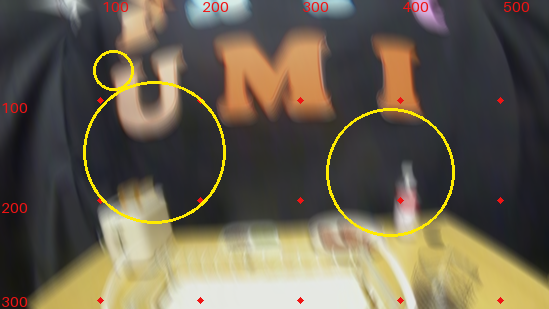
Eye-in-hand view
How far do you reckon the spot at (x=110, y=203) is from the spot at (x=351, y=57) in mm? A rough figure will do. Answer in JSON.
{"estimate_mm": 989}

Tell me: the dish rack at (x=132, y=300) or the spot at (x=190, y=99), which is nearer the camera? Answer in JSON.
{"estimate": "dish rack at (x=132, y=300)"}

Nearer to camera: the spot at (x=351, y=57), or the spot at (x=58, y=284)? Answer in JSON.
{"estimate": "spot at (x=58, y=284)"}

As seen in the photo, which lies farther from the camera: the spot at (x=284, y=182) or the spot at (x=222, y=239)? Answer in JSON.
{"estimate": "spot at (x=284, y=182)"}

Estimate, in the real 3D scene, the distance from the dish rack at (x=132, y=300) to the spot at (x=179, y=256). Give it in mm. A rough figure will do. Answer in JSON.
{"estimate_mm": 173}

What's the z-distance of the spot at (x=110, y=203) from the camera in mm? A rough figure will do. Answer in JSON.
{"estimate_mm": 836}

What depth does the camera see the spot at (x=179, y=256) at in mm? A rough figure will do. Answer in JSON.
{"estimate_mm": 446}

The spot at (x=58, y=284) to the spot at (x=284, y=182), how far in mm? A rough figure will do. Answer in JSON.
{"estimate_mm": 703}

